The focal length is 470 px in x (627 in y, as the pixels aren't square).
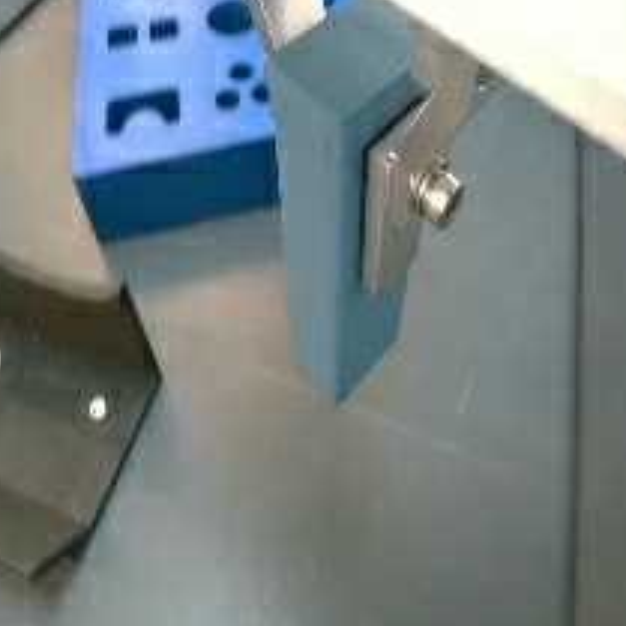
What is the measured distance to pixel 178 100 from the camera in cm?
34.7

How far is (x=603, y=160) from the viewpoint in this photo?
14.25 inches

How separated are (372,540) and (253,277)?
6.18 inches

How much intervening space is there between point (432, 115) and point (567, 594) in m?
0.227

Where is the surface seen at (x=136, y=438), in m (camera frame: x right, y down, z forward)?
(-0.105, 0.056, 0.279)

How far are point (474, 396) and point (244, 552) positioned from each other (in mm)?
155

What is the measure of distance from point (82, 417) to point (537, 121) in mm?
402

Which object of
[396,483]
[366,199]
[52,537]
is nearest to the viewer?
[366,199]

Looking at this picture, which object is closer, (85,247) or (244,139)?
(244,139)

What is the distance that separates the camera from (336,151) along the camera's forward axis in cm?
11.2

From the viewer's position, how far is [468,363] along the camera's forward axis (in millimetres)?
302

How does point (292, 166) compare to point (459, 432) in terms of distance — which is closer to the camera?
point (292, 166)

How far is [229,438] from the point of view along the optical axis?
0.917 feet

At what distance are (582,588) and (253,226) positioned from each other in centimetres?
26.9

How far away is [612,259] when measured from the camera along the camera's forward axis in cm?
31.2

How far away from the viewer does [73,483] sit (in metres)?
0.260

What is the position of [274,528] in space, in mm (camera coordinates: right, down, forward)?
(-21, 89, 256)

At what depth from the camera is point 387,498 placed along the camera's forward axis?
26.3 cm

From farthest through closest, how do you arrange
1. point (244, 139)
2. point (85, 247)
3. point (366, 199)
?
point (85, 247)
point (244, 139)
point (366, 199)

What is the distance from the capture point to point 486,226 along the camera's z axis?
0.355 m

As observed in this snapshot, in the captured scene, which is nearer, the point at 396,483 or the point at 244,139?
the point at 396,483

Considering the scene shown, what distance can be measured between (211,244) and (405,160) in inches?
10.08

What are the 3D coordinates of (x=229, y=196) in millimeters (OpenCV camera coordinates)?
(-62, -65, 347)
